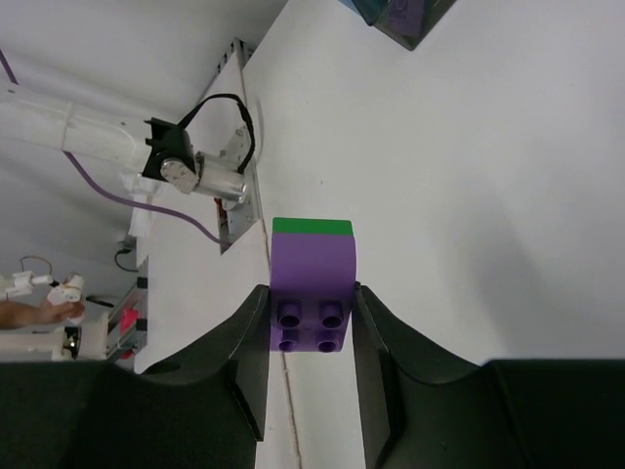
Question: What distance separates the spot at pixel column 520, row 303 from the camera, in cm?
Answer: ~28.5 cm

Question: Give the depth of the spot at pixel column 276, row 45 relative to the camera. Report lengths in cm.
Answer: ~65.0 cm

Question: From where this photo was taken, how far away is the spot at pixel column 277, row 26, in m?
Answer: ~0.658 m

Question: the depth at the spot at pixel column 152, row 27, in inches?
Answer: ~29.7 in

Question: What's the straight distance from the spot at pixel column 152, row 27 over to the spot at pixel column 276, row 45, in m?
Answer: ~0.292 m

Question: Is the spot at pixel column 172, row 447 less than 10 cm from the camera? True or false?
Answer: true

